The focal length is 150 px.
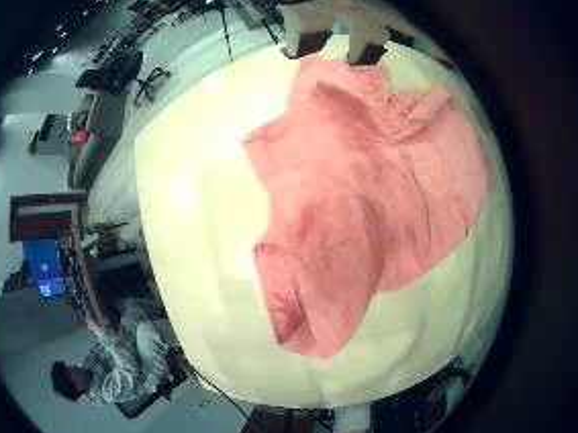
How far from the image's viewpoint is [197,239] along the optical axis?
0.722 feet

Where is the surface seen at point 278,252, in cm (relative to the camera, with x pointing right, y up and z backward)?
(-1.2, -4.5, -19.0)

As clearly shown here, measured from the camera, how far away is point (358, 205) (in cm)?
12.7

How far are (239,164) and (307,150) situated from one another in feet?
0.315

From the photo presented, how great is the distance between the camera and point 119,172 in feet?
4.138

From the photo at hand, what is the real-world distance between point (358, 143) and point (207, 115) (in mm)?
240

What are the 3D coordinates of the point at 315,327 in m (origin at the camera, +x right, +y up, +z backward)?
(0.028, -0.090, -0.110)

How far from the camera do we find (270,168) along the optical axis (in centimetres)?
18.1

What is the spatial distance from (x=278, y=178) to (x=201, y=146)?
0.522 feet

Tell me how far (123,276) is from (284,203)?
1922 millimetres

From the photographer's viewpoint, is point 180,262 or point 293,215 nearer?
point 293,215

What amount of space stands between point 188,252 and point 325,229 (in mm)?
230

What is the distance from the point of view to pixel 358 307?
115 mm

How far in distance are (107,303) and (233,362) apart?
1739mm

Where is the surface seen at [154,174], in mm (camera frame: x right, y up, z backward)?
(-273, 101, -236)

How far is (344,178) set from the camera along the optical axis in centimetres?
16.5

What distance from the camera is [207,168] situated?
21.7cm

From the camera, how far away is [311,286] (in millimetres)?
113

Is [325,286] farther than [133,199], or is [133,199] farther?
[133,199]

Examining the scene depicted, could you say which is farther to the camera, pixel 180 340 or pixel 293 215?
pixel 180 340

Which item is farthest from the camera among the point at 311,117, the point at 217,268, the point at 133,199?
the point at 133,199

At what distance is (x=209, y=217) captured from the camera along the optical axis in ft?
0.710

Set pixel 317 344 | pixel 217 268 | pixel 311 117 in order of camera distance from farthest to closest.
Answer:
pixel 217 268
pixel 311 117
pixel 317 344
